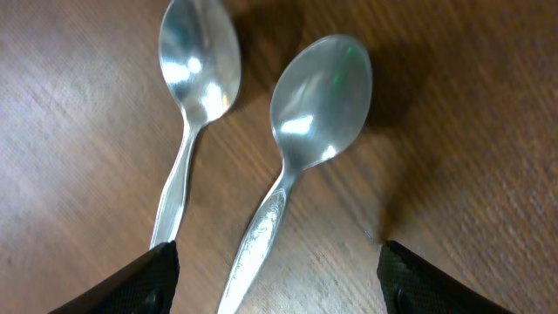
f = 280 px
(1) If the metal handle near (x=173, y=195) were slid sideways to the nearer side edge of the photo, which edge would it reach, left or right?
Solution: left
(2) From the camera's view, which way, left or right, would the metal handle need to slide to meet the gripper?
Solution: right
